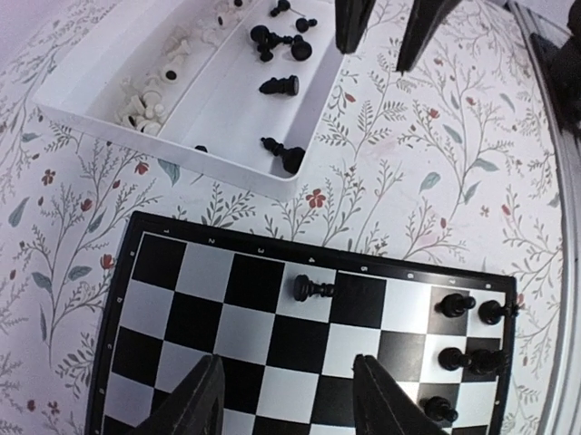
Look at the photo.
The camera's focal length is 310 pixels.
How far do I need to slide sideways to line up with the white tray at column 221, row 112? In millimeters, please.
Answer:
56 to the left
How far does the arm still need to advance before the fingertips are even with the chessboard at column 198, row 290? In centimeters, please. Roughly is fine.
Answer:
8
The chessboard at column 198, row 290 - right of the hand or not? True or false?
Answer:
False.
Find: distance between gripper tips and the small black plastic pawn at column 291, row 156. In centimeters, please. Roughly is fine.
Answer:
15
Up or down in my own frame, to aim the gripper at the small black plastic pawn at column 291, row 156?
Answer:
up
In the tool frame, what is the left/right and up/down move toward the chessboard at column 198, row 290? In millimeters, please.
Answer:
55 to the left, then 32 down
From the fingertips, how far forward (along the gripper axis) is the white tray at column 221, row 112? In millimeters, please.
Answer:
190
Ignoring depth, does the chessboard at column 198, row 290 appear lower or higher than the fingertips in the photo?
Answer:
Higher.
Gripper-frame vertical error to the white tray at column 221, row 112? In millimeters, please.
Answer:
58 up
